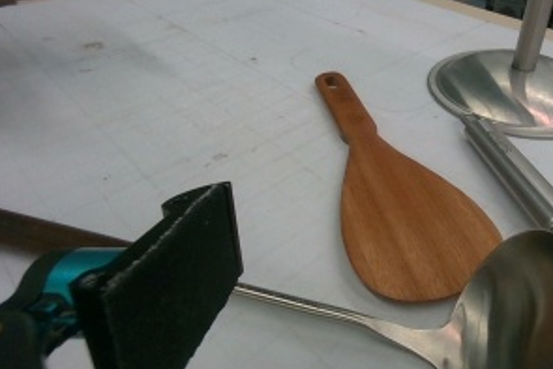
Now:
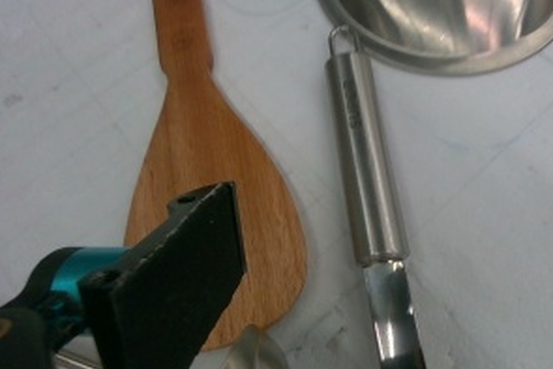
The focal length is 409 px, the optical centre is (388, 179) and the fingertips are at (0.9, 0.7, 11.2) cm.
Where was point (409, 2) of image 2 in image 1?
[491, 105]
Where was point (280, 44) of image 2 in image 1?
[421, 124]
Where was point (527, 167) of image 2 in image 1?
out of view
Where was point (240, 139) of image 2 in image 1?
[416, 169]
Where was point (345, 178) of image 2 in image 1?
[507, 187]
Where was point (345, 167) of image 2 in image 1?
[504, 180]
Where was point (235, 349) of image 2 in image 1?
[464, 290]
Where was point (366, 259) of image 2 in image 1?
[549, 224]
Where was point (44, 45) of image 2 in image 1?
[240, 128]
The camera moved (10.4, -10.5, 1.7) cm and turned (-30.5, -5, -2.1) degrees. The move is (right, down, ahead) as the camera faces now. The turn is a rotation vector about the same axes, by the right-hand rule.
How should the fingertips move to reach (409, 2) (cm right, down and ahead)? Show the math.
Same point in image 1: (491, 105)
Lens distortion: small
Without the rotation = (491, 105) rotated by (30.5, 5, 2.1) degrees = (577, -175)
Parallax in y = -175 - 2 = -177 px
Pixels from centre = -175 - 179 = -354 px
Depth = (focal length * move down - pixels from centre * move ahead) / parallax = (409 * (-10.5) - (-354) * 1.7) / (-177) = (-4294.5 - (-601.8)) / (-177) = -3692.7 / (-177) = 20.9 cm
Right of the camera = (x - centre x) * depth / focal length = (409 - 388) * 20.9 / 409 = 1.1 cm
Down from the camera = (y - centre y) * depth / focal length = (2 - 179) * 20.9 / 409 = -9.0 cm
Offset = (right, down, depth) - fingertips = (1.1, -9.0, 20.9) - (0.9, 0.7, 11.2) = (0.2, -9.7, 9.7) cm
Between the fingers? no
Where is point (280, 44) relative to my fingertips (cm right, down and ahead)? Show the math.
Same point in image 1: (421, 124)
Lens distortion: small
Without the rotation = (421, 124) rotated by (30.5, 5, 2.1) degrees = (479, -143)
Parallax in x = 479 - 280 = 199 px
Pixels from centre = 479 - 388 = 91 px
Depth = (focal length * move right - pixels from centre * move ahead) / parallax = (409 * 10.4 - 91 * 1.7) / 199 = (4253.6 - 154.7) / 199 = 4098.9 / 199 = 20.6 cm
Right of the camera = (x - centre x) * depth / focal length = (280 - 388) * 20.6 / 409 = -5.4 cm
Down from the camera = (y - centre y) * depth / focal length = (44 - 179) * 20.6 / 409 = -6.8 cm
Offset = (right, down, depth) - fingertips = (-5.4, -6.8, 20.6) - (0.9, 0.7, 11.2) = (-6.3, -7.5, 9.4) cm
Between the fingers? no
